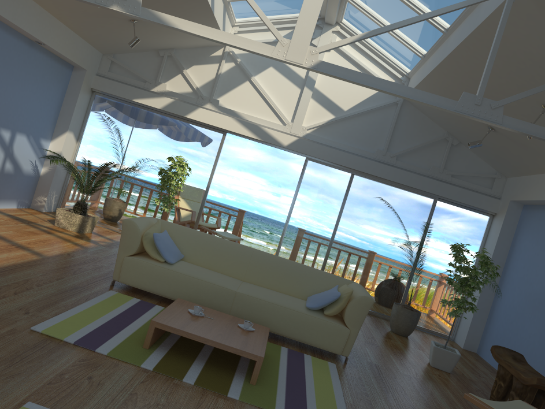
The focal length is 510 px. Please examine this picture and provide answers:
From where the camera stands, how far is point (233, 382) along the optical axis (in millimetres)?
3369

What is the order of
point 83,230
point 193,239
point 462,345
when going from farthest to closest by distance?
point 462,345 > point 83,230 > point 193,239

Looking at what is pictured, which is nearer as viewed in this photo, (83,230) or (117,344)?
(117,344)

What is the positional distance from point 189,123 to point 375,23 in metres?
3.09

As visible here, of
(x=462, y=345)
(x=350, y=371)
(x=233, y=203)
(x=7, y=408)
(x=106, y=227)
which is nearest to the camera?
(x=7, y=408)

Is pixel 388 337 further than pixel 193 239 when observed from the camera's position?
Yes

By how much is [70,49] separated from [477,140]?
18.7 feet

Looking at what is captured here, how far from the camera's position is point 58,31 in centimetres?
646

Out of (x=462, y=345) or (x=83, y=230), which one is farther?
(x=462, y=345)

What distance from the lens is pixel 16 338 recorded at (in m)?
3.02

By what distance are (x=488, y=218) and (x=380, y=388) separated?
434 cm

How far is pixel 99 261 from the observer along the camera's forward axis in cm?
557

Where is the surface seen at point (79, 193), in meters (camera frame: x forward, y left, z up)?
(7.97, 3.01, 0.17)

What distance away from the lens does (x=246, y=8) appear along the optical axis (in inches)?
285

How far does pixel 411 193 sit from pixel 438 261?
1109 mm

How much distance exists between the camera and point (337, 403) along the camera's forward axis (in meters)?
3.58

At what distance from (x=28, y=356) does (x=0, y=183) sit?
4.51m

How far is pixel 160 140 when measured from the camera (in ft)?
26.0

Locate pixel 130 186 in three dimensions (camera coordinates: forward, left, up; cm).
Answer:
(793, 220, 27)

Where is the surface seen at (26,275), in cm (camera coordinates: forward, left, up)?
(426, 205, -60)

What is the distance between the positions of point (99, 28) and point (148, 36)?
0.72m

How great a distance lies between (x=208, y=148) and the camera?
25.8ft

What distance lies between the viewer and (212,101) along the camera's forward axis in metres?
7.79
